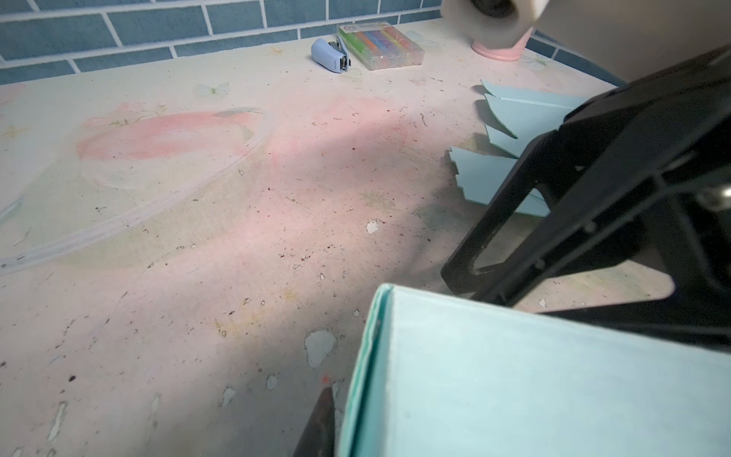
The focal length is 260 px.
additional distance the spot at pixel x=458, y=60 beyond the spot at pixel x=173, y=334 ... 296 millimetres
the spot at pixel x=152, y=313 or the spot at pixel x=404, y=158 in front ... The spot at pixel x=152, y=313
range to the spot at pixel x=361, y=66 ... 410 millimetres
